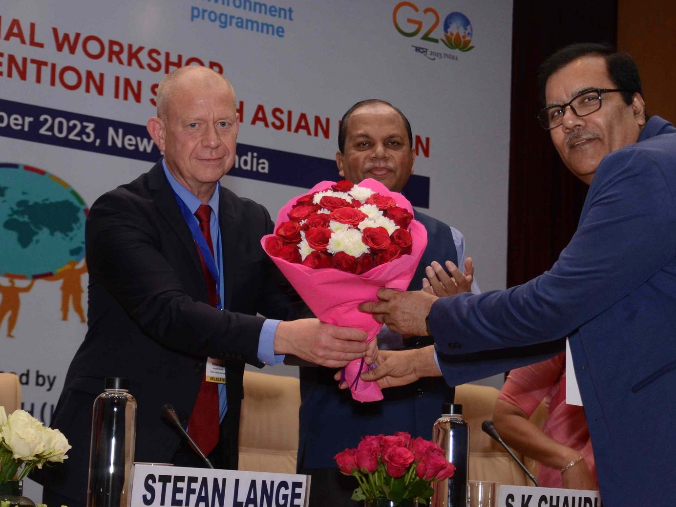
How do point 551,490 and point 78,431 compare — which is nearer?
point 551,490

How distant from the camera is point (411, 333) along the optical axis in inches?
86.6

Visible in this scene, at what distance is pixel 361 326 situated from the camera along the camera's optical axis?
237 centimetres

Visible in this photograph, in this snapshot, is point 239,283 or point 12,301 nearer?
point 239,283

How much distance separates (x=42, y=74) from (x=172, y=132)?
1.82 m

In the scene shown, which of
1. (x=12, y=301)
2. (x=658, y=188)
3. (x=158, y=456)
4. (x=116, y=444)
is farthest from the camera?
(x=12, y=301)

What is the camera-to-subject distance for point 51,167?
4.25m

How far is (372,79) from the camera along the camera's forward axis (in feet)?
16.6

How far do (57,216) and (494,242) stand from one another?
223 centimetres

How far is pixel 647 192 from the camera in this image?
5.26 ft

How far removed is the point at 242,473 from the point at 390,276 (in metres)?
0.64

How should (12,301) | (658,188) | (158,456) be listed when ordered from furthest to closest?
(12,301) → (158,456) → (658,188)

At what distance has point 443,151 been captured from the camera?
5.20 meters

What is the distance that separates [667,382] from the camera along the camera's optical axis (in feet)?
4.92

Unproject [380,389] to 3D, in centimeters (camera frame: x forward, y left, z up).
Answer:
(250, -10, -34)

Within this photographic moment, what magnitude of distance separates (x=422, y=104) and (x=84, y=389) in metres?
3.17

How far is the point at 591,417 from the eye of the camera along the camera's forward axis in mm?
1571

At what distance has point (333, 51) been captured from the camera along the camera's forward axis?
4975mm

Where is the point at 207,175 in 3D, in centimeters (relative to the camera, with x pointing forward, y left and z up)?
(260, 33, 20)

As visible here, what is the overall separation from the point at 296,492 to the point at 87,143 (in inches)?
112

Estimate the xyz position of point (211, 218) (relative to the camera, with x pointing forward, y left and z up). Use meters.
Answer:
(2.67, 0.33, 0.09)

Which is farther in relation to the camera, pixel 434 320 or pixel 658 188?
pixel 434 320

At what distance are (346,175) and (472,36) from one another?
8.22 ft
